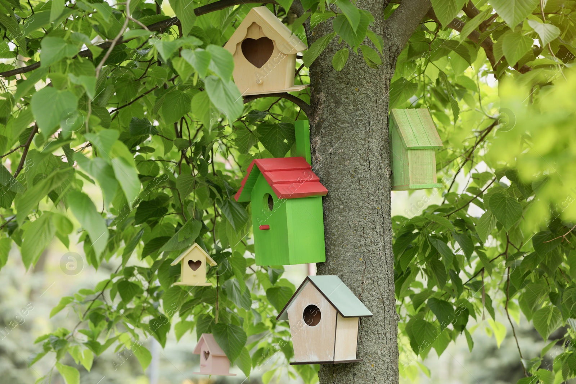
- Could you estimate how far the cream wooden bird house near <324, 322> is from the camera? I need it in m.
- The cream wooden bird house near <324, 322> sits about 1.325 m away.
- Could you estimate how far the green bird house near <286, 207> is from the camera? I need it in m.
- The green bird house near <286, 207> sits about 1.340 m away.
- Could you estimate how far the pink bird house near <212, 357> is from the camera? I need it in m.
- The pink bird house near <212, 357> sits about 1.611 m away.
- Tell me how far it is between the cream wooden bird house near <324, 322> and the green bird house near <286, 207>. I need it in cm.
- Close to 23.7 cm.
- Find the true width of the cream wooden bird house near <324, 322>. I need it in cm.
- Around 17.1 cm across.
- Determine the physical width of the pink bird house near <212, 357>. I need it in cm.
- 8.8 cm wide.
